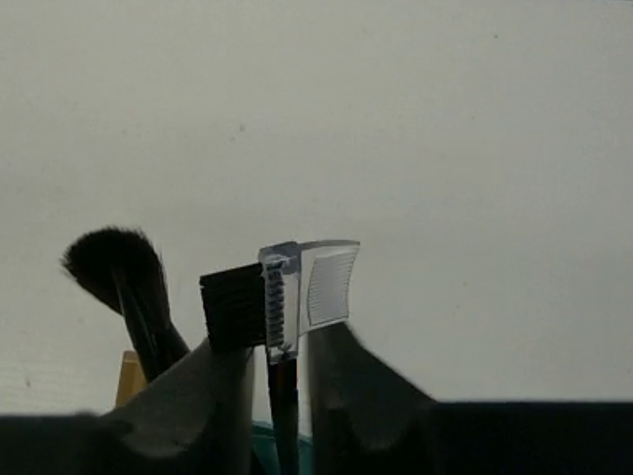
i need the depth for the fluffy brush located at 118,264 173 mm
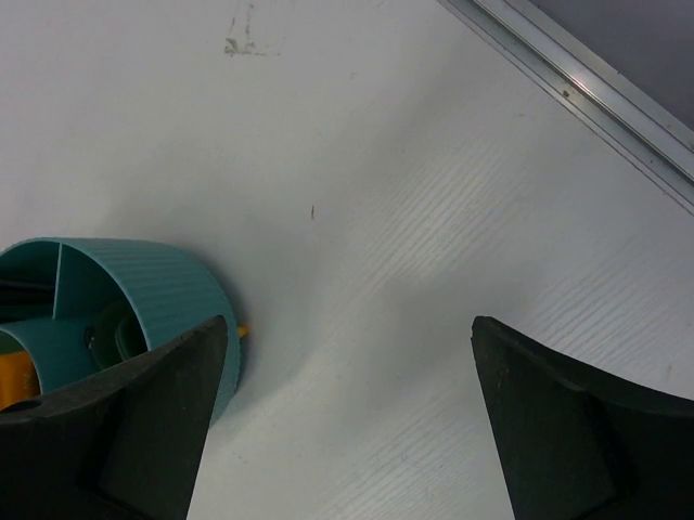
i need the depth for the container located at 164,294 227 mm
